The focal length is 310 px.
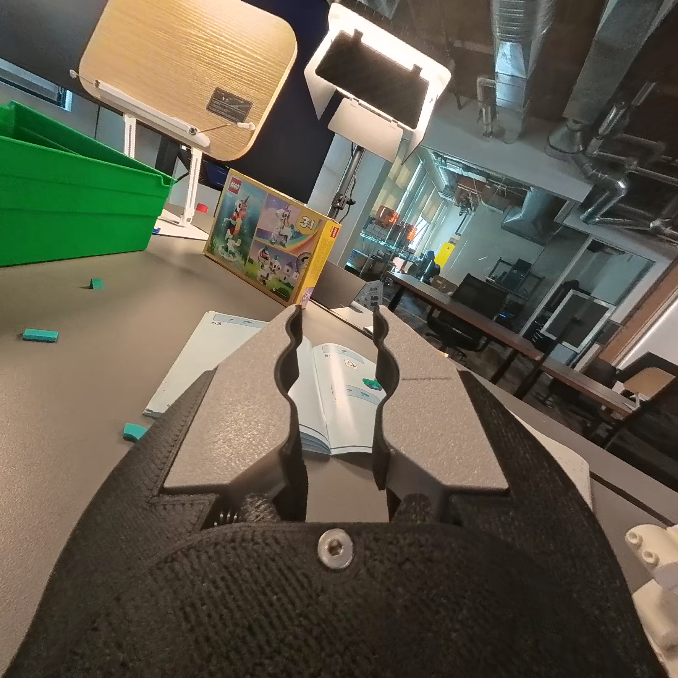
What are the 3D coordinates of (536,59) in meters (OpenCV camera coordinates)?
(1.714, -2.427, 2.635)

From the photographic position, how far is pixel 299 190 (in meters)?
2.199

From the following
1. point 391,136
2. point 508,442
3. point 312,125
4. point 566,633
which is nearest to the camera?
point 566,633

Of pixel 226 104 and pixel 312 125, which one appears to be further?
pixel 312 125

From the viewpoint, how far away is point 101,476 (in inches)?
5.80

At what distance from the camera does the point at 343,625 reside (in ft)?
0.140

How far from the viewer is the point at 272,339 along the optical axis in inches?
4.27

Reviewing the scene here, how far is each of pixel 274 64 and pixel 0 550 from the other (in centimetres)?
62.8

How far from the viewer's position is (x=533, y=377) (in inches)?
79.54

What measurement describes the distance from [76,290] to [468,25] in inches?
178.55

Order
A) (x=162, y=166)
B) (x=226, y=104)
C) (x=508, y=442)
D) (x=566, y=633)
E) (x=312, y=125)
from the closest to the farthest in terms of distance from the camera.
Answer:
(x=566, y=633), (x=508, y=442), (x=226, y=104), (x=162, y=166), (x=312, y=125)

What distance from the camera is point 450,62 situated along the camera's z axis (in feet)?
1.551

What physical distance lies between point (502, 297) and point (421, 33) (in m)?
3.121

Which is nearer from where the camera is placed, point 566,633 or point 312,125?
point 566,633

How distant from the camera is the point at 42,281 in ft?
0.852

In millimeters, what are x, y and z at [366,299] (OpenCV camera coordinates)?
(243, -337, 2608)

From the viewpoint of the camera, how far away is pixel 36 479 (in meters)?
0.135

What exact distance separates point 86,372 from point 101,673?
206 mm

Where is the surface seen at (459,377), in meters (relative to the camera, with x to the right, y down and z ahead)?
(0.036, 0.011, 0.091)

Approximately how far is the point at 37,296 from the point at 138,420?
153 millimetres

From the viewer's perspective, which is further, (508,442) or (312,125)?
(312,125)

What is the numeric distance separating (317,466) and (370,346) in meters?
0.284

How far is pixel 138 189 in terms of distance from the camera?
0.341 metres
